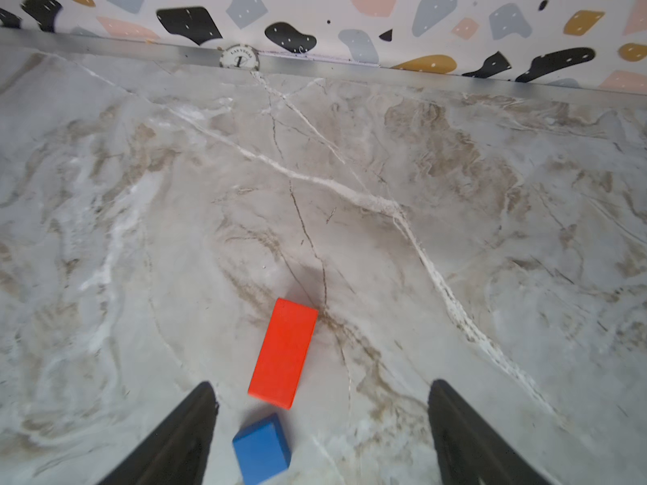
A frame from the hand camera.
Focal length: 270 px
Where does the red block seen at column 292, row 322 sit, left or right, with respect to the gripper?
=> left
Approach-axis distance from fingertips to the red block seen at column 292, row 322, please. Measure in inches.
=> 3.1 inches
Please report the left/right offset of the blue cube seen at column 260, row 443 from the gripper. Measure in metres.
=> left: 0.040 metres
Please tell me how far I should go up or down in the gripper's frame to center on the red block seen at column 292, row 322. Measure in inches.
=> down: 1.6 inches
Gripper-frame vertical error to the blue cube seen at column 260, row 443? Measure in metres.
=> down: 0.108 metres
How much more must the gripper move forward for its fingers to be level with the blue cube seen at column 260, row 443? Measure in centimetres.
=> 4.4 centimetres
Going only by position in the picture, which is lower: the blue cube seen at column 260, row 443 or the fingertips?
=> the blue cube seen at column 260, row 443
